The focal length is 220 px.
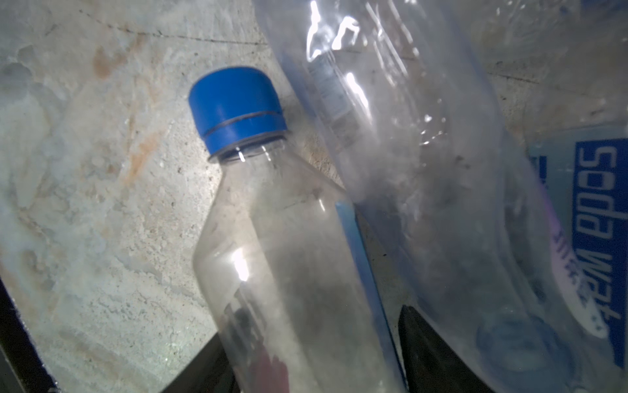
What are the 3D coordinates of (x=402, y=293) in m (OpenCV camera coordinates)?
(0.043, 0.051, 0.120)

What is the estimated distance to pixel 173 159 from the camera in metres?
0.111

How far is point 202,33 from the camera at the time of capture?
104 millimetres

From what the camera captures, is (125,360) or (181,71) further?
(125,360)

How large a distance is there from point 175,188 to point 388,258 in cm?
11.6

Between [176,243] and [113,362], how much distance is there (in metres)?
0.078

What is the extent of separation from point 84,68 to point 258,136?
108 mm

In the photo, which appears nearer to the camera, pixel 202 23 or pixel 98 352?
pixel 202 23

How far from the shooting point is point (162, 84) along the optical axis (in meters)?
0.107

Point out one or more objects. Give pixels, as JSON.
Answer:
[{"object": "blue-capped bottle", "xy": [271, 238]}]

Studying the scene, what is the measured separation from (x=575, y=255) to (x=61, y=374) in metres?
0.260

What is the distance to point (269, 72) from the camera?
10.6 centimetres

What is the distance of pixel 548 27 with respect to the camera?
0.337 ft

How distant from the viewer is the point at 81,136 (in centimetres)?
11.0

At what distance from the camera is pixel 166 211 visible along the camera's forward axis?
4.53 inches

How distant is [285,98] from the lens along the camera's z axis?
10.7 cm

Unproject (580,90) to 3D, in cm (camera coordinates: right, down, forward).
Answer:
(12.4, -4.6, 10.6)

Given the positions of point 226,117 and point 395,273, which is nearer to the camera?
point 226,117
